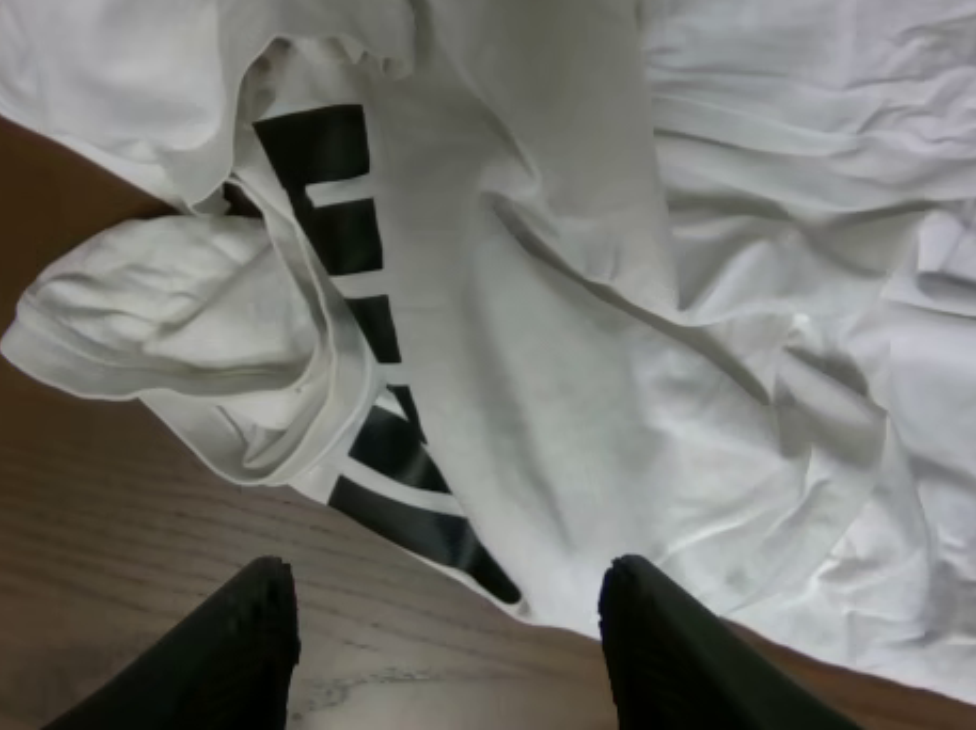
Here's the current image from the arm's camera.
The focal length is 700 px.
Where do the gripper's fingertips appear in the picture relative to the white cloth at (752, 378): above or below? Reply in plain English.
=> In the picture, the gripper's fingertips are below the white cloth at (752, 378).
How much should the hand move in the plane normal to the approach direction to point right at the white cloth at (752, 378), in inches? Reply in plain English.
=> To line the gripper up with the white cloth at (752, 378) in its own frame, it should move 4.6 in to the right and 2.3 in down.
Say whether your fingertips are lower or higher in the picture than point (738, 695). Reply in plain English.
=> The fingertips are higher in the picture.
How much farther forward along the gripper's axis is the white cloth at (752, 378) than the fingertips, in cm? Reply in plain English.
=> Along the gripper's pointing direction, the white cloth at (752, 378) lies ahead of the fingertips by 16.7 cm.
